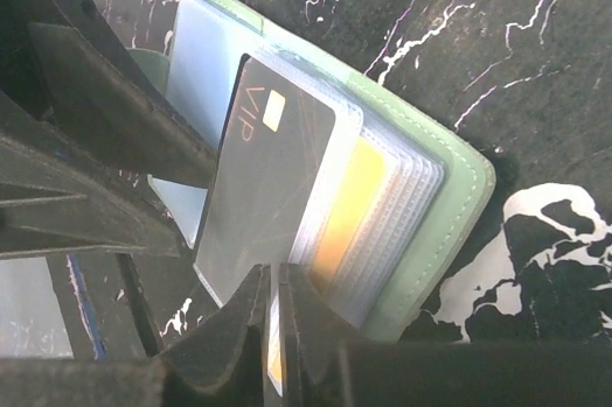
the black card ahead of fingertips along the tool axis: 38 mm.
